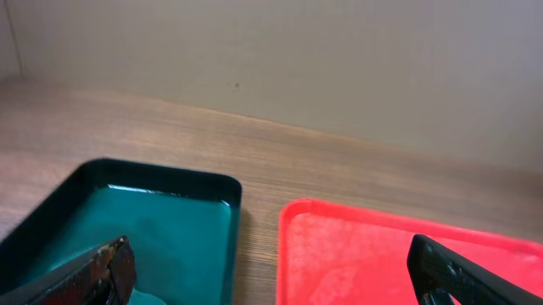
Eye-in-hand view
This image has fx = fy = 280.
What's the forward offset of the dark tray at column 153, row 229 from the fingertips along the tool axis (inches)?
6.4 in
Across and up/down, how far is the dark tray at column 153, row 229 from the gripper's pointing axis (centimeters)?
left 12.9 cm; down 13.4 cm
